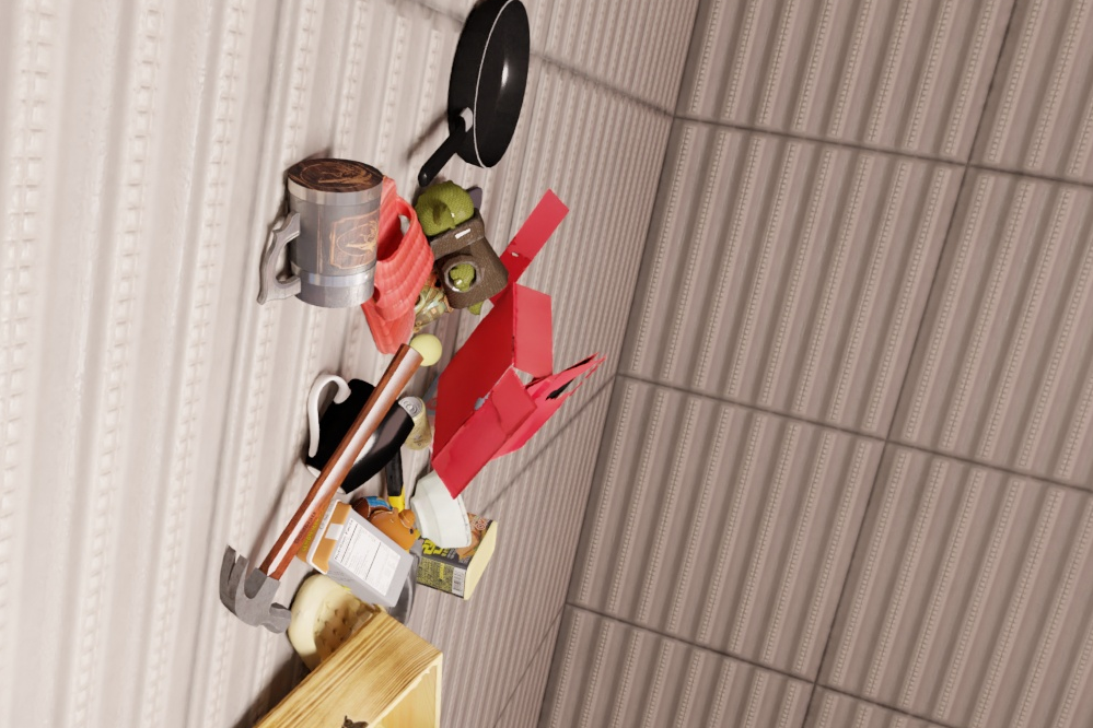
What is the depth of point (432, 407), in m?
1.301
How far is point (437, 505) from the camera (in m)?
1.361
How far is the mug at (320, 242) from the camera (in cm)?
85.4
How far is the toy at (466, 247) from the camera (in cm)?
114.3
